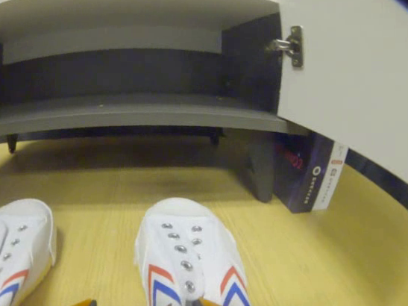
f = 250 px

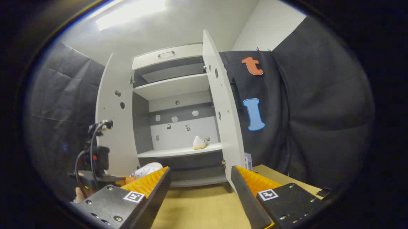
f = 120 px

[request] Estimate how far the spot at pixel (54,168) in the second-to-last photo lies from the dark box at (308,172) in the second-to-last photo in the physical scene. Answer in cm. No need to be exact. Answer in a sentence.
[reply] They're about 40 centimetres apart.
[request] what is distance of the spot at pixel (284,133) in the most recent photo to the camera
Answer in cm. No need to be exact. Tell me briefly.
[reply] Estimated at 93 centimetres.
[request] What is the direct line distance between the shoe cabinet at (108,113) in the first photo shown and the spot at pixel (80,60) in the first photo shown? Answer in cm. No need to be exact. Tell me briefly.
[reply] Straight line: 32 centimetres.
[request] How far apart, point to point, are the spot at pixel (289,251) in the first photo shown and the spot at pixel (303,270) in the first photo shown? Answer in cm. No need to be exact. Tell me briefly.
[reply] ~3 centimetres
